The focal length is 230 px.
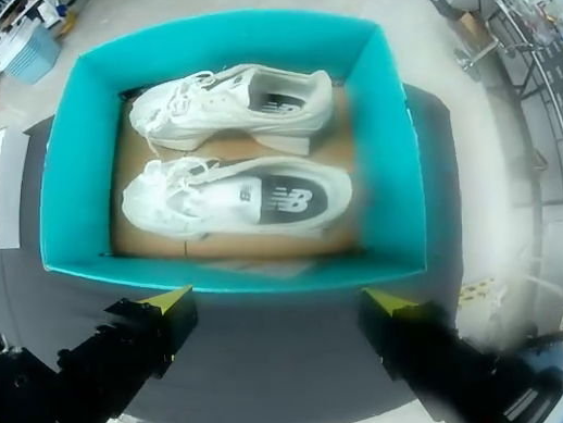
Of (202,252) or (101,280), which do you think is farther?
(202,252)

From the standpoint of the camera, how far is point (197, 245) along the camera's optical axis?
1.007 ft

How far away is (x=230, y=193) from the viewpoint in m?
0.231

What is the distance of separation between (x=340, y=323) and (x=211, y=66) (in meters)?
0.432

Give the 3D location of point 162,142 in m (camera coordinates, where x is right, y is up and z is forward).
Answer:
(-0.170, 0.097, 0.286)

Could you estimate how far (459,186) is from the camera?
0.351 metres

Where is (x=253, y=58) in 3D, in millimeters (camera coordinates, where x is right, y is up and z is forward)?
(-38, 210, 263)

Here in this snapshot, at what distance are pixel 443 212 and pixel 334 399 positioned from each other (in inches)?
15.85

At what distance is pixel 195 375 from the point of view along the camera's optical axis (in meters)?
0.300

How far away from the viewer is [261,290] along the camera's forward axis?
16.5 centimetres

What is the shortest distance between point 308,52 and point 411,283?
39.2 centimetres

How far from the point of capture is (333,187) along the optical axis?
23.3 centimetres

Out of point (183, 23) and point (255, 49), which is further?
point (255, 49)

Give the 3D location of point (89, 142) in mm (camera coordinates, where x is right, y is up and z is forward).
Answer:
(-273, 97, 231)

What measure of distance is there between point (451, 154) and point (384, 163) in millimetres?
250

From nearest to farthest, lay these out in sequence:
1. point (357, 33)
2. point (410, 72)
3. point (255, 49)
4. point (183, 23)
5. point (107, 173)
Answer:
point (183, 23)
point (357, 33)
point (255, 49)
point (107, 173)
point (410, 72)

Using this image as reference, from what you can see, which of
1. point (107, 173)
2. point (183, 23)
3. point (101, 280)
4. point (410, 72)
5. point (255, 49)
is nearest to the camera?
point (101, 280)

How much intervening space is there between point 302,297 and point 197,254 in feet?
0.539

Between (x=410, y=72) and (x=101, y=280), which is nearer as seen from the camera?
(x=101, y=280)

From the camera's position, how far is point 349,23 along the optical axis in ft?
0.637

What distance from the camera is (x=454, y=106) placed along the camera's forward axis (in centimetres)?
36.5

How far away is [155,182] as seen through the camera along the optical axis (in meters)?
0.231

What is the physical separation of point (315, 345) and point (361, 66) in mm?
419
